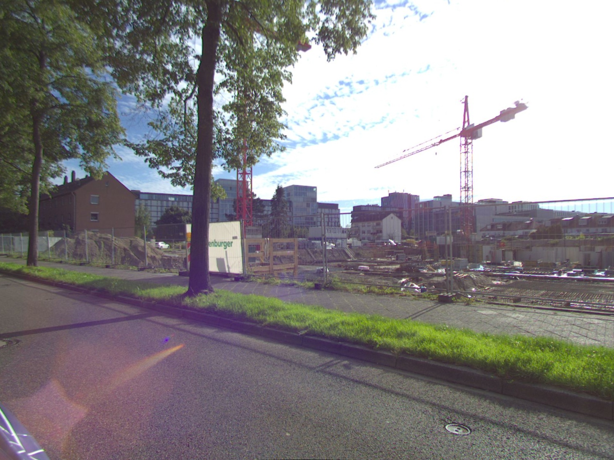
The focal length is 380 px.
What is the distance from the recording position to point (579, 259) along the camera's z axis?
64.8 metres

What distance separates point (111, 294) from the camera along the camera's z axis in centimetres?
999

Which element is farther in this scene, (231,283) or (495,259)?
(495,259)

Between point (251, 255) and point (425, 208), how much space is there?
24.3ft

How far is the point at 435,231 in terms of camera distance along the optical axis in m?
8.38

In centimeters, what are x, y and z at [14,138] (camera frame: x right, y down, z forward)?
(-1850, -559, 2425)

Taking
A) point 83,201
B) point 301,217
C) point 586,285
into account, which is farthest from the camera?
point 83,201

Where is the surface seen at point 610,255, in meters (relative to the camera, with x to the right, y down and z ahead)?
(40.20, 3.31, 50.62)

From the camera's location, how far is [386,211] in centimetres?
913

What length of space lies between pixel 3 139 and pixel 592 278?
5390 cm

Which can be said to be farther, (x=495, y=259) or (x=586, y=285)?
(x=495, y=259)

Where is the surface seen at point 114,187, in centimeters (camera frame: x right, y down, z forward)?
(-3268, -705, 6505)

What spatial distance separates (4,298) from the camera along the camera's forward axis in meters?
10.5

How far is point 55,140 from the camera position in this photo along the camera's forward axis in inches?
765

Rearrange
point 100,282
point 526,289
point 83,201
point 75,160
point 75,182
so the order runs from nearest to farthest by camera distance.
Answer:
point 100,282 < point 75,160 < point 526,289 < point 83,201 < point 75,182

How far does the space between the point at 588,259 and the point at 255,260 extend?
59.4 meters

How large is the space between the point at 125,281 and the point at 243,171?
5549 millimetres

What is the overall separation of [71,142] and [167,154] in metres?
14.3

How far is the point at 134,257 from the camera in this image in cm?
4322

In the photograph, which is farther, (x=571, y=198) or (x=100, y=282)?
(x=100, y=282)

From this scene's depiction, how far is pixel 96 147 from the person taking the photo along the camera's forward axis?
1858 cm

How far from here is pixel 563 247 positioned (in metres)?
71.7

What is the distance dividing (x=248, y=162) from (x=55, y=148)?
14.8 m
